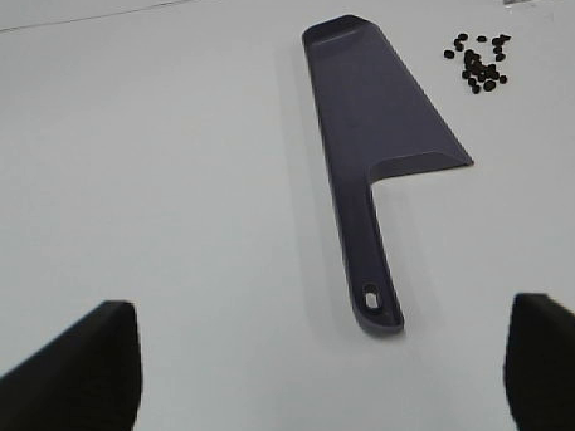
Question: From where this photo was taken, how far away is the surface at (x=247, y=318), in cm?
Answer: 41.9 cm from the camera.

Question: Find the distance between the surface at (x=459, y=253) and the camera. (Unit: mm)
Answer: Around 431 mm.

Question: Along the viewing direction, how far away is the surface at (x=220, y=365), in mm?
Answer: Looks like 400 mm.

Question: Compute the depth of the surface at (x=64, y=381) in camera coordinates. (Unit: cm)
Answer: The camera is 9.3 cm from the surface at (x=64, y=381).

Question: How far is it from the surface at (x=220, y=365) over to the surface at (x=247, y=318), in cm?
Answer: It's about 3.5 cm.

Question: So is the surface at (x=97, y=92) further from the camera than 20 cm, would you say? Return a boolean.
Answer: True

